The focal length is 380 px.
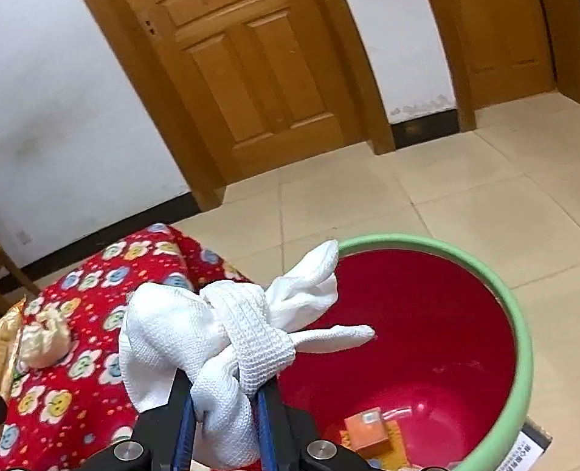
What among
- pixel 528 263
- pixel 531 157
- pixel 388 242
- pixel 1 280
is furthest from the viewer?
pixel 1 280

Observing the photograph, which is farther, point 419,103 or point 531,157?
point 419,103

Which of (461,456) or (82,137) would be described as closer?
(461,456)

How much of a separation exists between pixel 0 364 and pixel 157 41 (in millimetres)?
1768

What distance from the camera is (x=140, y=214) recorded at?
5.981ft

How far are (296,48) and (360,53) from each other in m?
0.33

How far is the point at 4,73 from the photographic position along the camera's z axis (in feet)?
4.31

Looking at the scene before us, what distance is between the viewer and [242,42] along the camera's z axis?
1.58 metres

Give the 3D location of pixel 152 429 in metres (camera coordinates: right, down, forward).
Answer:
(-0.031, 0.045, 0.074)

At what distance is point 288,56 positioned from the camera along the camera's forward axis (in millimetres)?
1635

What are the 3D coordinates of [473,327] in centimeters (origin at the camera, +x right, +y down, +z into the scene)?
(16.4, 7.5, 29.5)

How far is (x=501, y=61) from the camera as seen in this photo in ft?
5.37

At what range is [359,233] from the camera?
1273mm

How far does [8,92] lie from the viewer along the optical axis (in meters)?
1.37

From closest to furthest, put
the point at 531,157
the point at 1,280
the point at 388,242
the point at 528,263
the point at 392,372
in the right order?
the point at 388,242, the point at 392,372, the point at 528,263, the point at 531,157, the point at 1,280

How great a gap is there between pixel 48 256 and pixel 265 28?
1.75m

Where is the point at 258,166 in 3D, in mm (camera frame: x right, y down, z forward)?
(-159, -360, 1928)

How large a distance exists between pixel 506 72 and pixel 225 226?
5.662ft

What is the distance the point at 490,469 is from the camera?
150mm

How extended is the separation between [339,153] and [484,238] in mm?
952

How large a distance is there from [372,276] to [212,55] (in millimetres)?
1608

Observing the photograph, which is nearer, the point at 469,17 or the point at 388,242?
the point at 388,242

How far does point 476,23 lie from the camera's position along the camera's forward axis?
152.8 centimetres
